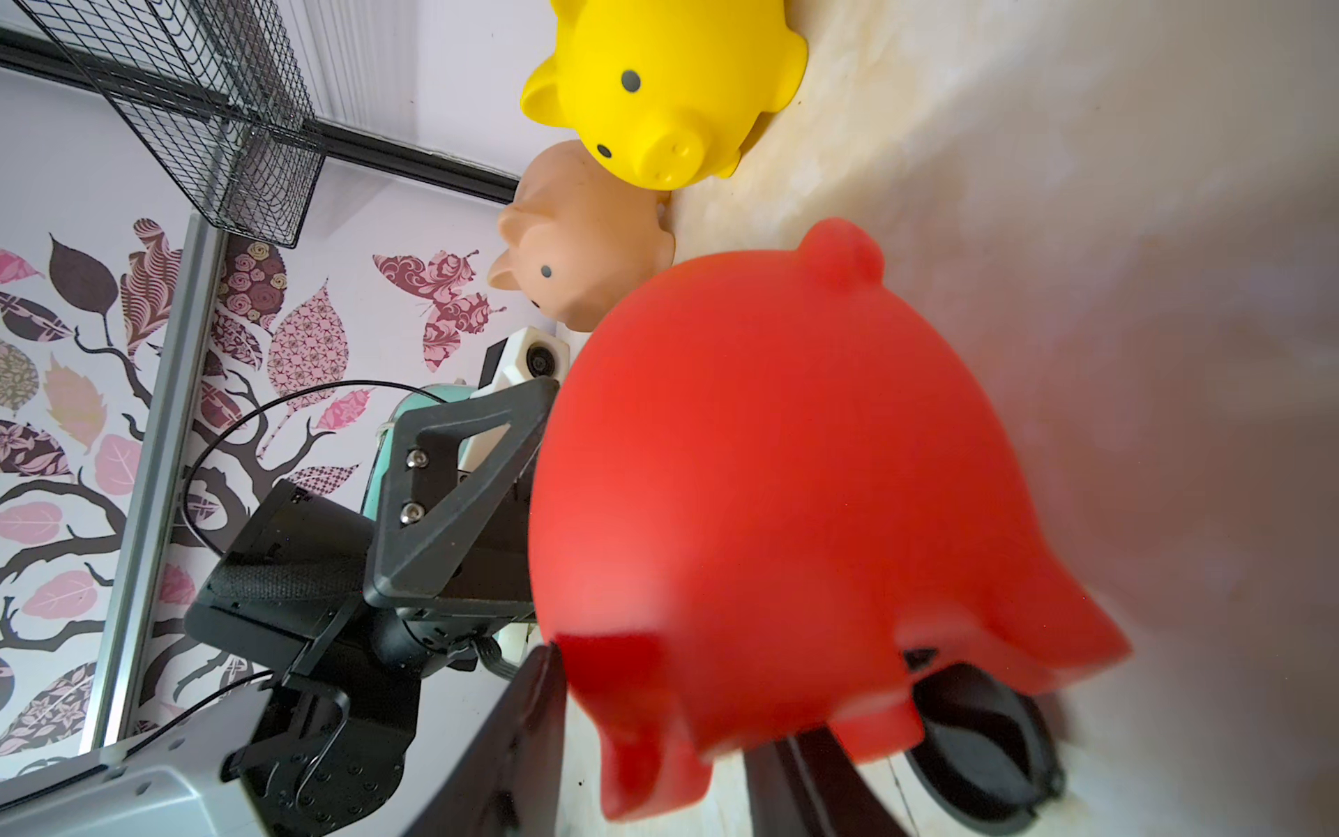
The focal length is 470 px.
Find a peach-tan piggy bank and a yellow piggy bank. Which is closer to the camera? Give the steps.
Peach-tan piggy bank: pixel (588, 242), depth ≈ 28.7 cm
Yellow piggy bank: pixel (662, 77), depth ≈ 18.5 cm
Compare the depths: 18.5 < 28.7
Answer: yellow piggy bank
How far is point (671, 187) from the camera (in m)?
0.22
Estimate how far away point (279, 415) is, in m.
0.62
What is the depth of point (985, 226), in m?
0.12
